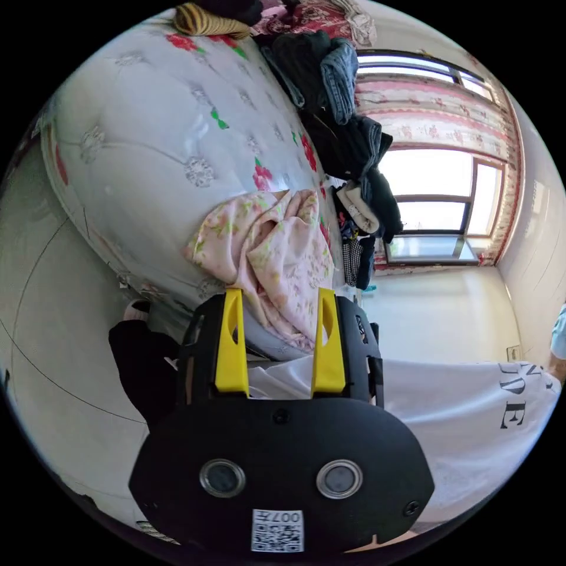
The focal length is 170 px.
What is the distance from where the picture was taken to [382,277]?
2418mm

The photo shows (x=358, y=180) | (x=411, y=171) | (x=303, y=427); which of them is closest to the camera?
(x=303, y=427)

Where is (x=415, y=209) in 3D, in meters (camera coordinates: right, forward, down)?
(1.948, 1.867, -1.196)

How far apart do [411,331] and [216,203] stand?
2455 millimetres

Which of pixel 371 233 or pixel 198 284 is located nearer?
pixel 198 284

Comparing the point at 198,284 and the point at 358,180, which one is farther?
the point at 358,180

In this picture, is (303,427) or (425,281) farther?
(425,281)

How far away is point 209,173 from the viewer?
145mm

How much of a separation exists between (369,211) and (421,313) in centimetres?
192.0

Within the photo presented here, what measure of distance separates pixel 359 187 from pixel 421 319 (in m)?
2.035

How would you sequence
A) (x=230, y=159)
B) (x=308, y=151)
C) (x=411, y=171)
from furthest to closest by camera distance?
1. (x=411, y=171)
2. (x=308, y=151)
3. (x=230, y=159)

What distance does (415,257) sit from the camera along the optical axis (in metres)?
2.034

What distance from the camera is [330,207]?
74.0cm

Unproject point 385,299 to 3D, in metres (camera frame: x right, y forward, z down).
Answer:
(1.489, 2.205, 0.154)

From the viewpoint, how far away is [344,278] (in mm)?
986

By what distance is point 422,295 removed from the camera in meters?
1.926

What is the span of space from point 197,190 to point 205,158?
4.6cm

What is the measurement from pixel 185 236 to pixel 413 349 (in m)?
2.412

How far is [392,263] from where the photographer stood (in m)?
2.043

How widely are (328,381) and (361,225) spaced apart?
95.9 centimetres

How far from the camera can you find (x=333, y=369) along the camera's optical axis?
0.221 feet

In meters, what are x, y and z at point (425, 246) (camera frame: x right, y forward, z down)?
(2.199, 2.012, -0.670)

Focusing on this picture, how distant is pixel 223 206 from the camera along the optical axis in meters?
0.149
